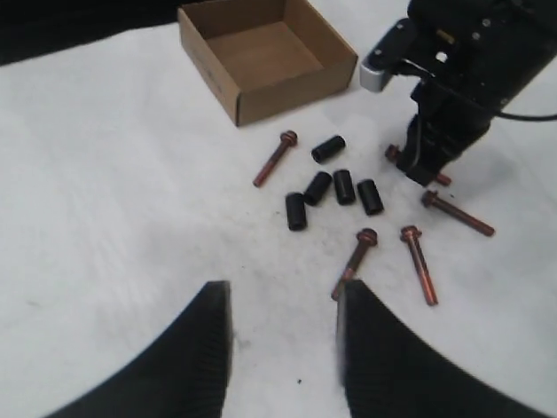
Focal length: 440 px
How do the spot at pixel (550,139) and the spot at pixel (113,191) compare, which is closer to the camera?
A) the spot at pixel (113,191) B) the spot at pixel (550,139)
A
How far does the spot at pixel (456,355) lie from the point of view of this shot?
A) 58.8 cm B) 35.6 cm
B
Which is the far one, the spot at pixel (432,353) or the spot at pixel (16,158)?
A) the spot at pixel (16,158) B) the spot at pixel (432,353)
A
